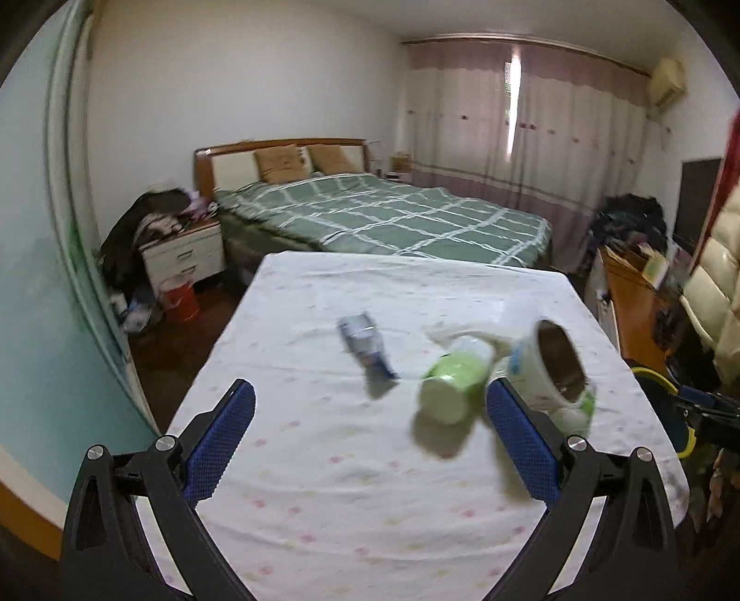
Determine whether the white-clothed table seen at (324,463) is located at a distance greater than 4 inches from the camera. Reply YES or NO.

YES.

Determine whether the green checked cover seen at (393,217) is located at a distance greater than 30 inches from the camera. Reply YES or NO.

YES.

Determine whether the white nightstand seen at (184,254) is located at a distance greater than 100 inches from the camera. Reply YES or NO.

NO.

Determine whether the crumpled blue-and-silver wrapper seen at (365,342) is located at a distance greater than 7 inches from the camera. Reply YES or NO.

YES.

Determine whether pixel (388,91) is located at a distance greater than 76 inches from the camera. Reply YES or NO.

YES.

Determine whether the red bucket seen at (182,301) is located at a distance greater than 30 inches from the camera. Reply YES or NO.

YES.

